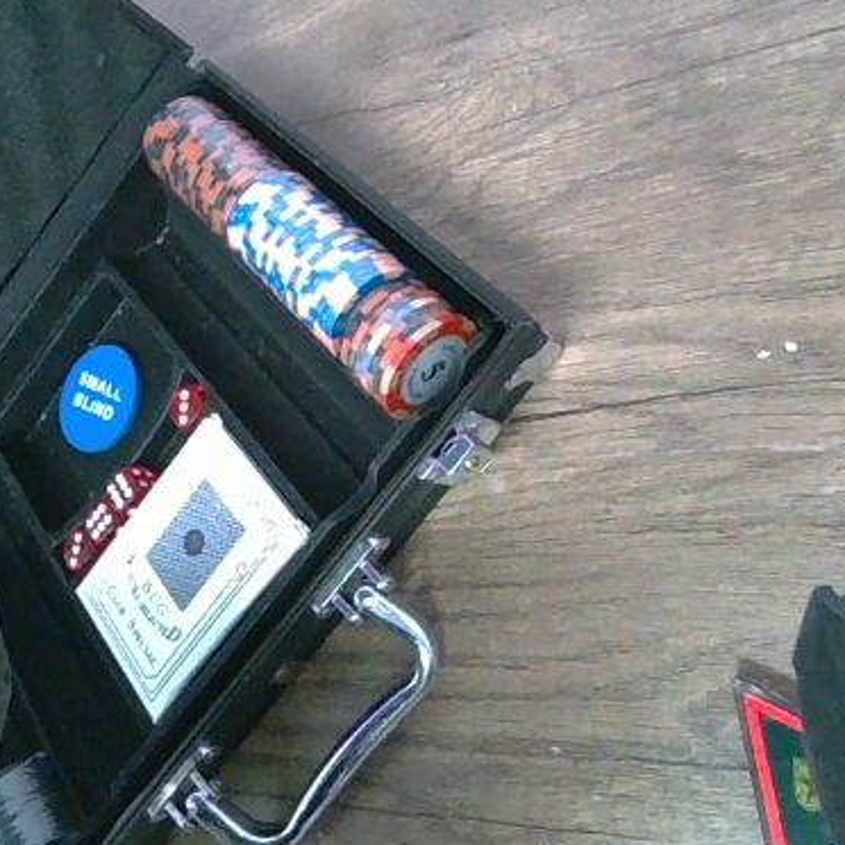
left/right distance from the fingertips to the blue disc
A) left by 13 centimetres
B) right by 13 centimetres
A
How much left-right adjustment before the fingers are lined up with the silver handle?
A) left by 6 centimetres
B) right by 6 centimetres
A
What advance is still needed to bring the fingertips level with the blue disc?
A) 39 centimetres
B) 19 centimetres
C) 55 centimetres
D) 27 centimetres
D
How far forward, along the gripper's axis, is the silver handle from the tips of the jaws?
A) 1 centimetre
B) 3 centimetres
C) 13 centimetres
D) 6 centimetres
C
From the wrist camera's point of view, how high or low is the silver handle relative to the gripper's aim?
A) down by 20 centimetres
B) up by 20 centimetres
A
